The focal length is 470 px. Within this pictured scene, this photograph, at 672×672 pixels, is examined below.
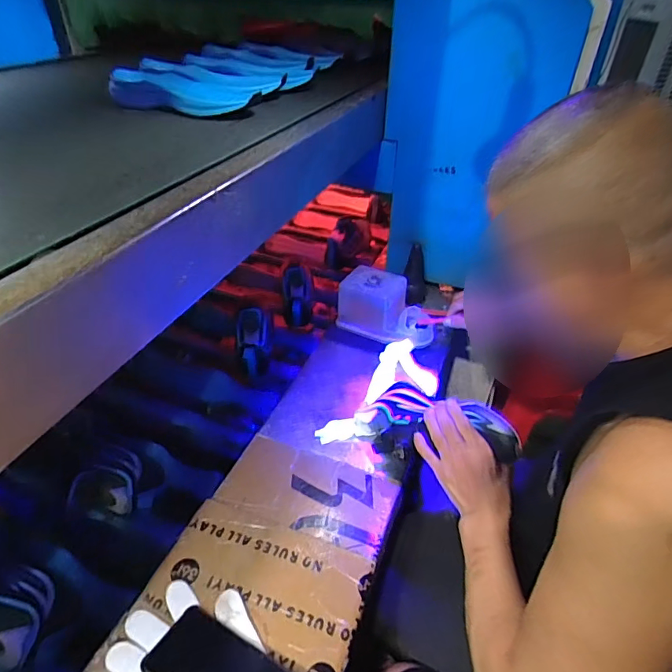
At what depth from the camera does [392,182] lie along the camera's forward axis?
1.020 metres

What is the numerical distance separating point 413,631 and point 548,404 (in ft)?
2.433

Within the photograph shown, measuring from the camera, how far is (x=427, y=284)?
114.4 cm

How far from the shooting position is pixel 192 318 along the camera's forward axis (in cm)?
111.7

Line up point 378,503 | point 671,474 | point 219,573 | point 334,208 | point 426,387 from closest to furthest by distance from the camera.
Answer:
point 671,474 < point 219,573 < point 378,503 < point 426,387 < point 334,208

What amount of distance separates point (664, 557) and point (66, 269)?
0.481 meters

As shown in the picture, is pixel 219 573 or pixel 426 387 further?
pixel 426 387

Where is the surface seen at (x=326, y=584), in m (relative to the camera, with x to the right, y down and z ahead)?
(-0.011, 0.302, 0.569)

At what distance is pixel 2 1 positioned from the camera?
110.0 cm

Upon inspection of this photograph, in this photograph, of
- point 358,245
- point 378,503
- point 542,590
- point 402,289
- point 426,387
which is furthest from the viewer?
point 358,245

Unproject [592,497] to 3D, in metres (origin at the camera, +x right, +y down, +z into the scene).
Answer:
(0.207, 0.131, 0.377)

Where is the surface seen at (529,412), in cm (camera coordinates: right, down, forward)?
(54.3, 21.6, 131.3)

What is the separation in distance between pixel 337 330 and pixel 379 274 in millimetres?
149

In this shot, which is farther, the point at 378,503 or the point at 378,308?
the point at 378,308

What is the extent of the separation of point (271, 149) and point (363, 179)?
1.575 feet

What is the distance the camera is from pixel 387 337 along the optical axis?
0.958 metres

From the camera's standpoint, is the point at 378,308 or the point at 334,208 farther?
the point at 334,208

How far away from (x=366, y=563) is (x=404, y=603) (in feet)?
0.601

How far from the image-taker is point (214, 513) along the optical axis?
2.100ft

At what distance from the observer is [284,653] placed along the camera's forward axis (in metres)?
0.512

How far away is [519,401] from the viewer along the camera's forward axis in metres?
1.324

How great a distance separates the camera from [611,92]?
40.4 centimetres

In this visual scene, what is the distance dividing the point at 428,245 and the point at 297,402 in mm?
503
